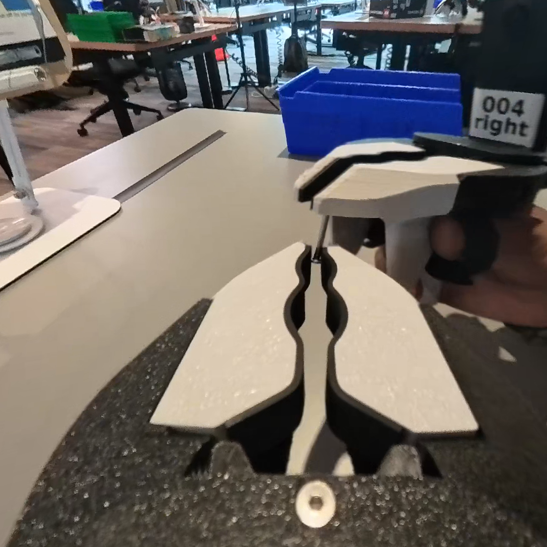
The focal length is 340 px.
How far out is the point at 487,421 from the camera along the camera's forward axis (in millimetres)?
60

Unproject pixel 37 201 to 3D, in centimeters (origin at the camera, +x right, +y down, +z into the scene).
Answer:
(-31.2, -9.8, 50.7)

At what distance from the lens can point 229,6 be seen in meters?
4.07

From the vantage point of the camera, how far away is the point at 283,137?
66.1 cm

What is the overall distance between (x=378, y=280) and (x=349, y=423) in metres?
0.05

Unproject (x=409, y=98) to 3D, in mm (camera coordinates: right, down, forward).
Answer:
(268, -337, 614)

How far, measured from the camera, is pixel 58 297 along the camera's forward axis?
1.162 feet

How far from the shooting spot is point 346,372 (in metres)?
0.07

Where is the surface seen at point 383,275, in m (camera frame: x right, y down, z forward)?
(0.036, 0.001, 0.103)

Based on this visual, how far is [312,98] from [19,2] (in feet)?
1.13

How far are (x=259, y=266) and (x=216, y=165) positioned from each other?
506 mm

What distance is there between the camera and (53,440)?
243 millimetres

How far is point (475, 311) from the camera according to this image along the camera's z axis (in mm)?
192

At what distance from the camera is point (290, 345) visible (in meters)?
0.08

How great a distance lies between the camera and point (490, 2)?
6.04 inches

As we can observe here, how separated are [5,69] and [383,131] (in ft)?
1.49
